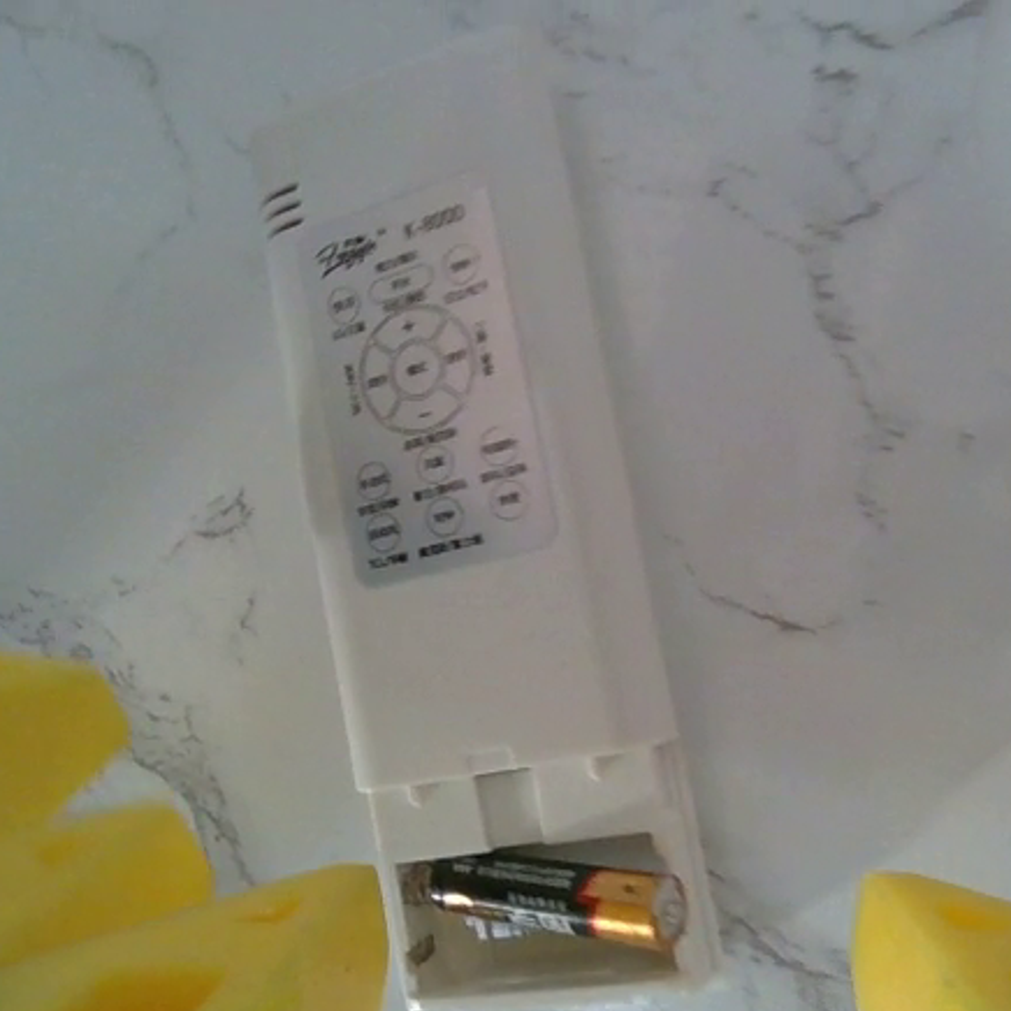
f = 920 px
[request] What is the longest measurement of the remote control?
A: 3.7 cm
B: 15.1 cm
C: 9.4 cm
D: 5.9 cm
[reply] B
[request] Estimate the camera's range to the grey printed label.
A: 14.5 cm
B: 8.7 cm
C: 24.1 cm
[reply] A
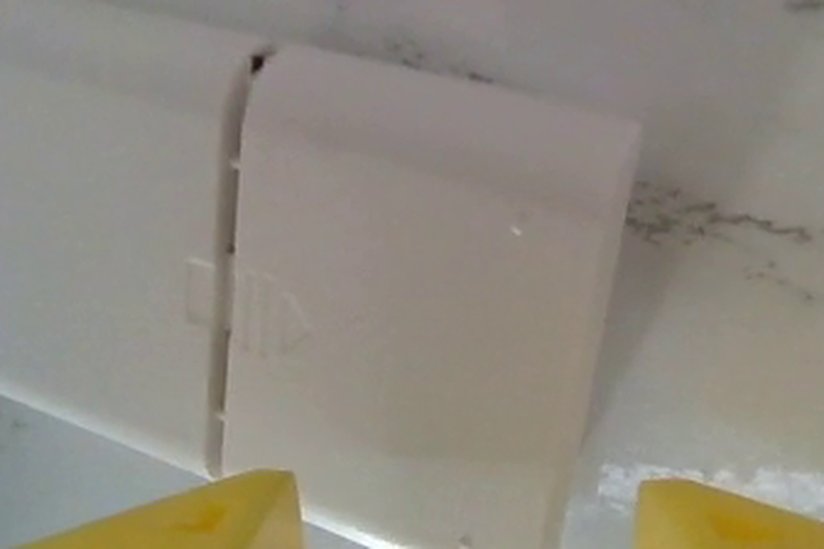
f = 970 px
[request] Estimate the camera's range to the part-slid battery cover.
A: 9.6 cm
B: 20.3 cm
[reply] A
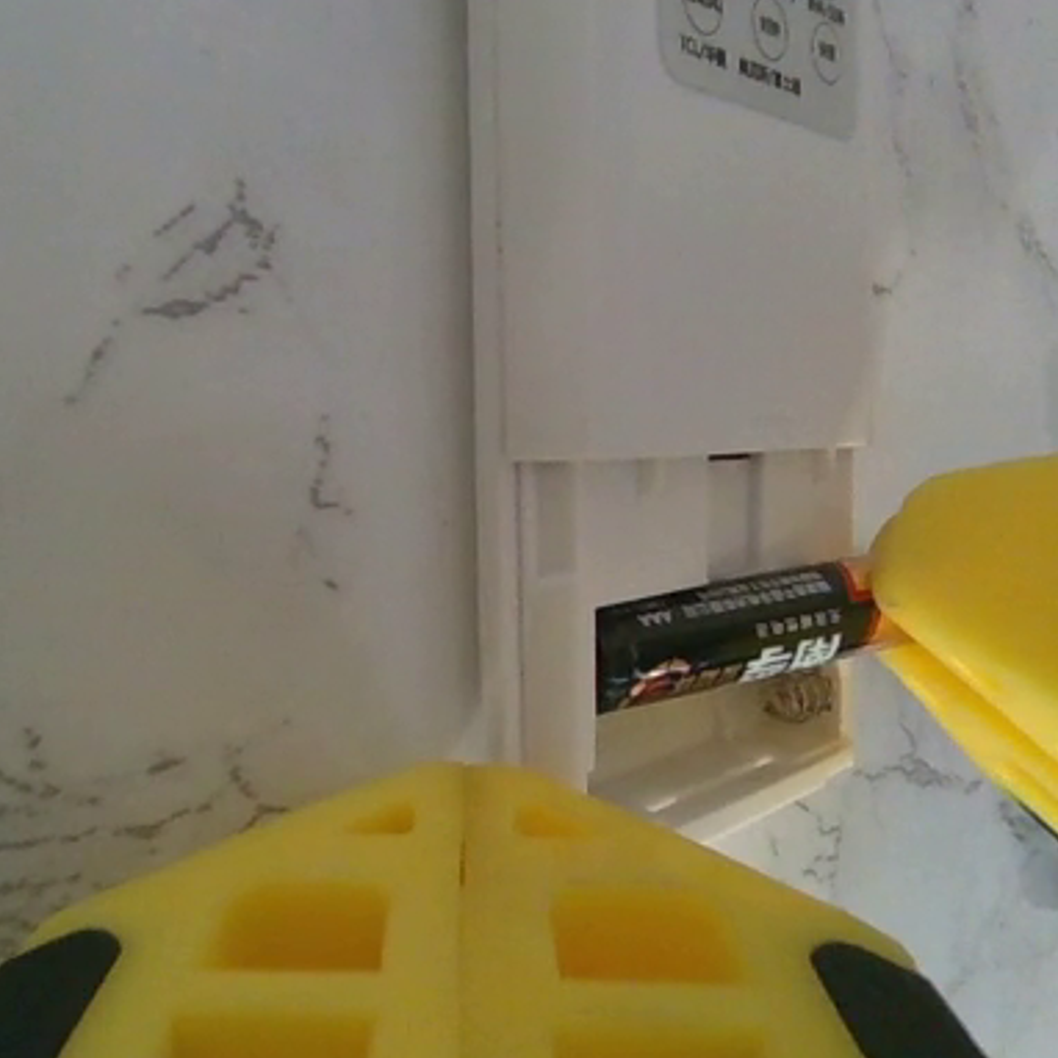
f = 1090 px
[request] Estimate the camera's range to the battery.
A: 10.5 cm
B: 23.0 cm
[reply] A
